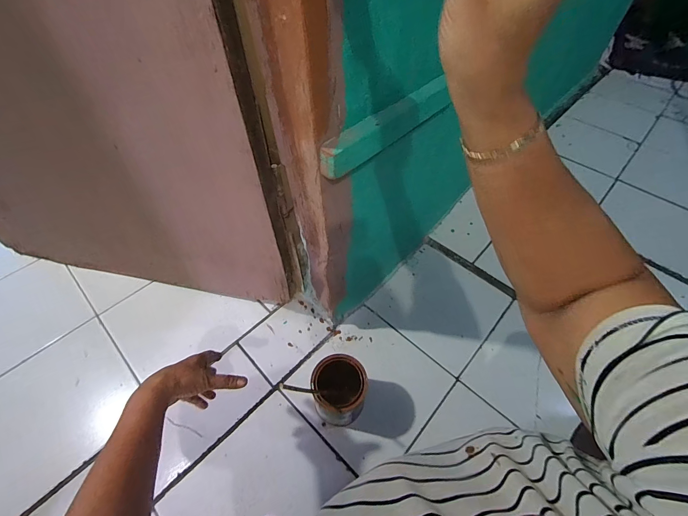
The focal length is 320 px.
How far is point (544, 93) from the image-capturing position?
144.3cm

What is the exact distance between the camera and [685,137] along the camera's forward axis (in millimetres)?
1250

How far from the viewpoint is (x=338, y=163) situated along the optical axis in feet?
1.350

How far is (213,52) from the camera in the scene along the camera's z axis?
0.352m

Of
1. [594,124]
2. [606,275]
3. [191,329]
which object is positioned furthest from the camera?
[594,124]

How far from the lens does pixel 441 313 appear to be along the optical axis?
2.799 ft

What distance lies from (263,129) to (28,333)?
97.0 centimetres

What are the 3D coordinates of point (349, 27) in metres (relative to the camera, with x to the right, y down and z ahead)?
(0.006, -0.249, 0.343)

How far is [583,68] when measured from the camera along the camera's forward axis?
61.91 inches

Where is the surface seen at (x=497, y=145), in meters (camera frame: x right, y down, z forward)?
(0.108, -0.079, 0.222)

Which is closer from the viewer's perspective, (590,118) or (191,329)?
(191,329)

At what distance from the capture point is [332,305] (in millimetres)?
752

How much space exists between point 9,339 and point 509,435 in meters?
1.203

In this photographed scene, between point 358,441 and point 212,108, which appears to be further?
point 358,441

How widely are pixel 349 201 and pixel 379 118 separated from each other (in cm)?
13.8

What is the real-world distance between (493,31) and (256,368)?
0.723 meters

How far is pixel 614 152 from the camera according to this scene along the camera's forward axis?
47.25 inches

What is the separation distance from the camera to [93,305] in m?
0.797

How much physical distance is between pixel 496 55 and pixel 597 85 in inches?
70.55

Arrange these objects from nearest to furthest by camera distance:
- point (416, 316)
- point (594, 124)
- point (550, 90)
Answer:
point (416, 316) → point (594, 124) → point (550, 90)

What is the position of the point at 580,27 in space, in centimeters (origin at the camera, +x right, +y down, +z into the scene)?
(102.4, -99.8, 137.2)

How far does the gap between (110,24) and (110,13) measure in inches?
0.48

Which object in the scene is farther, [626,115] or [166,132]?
[626,115]
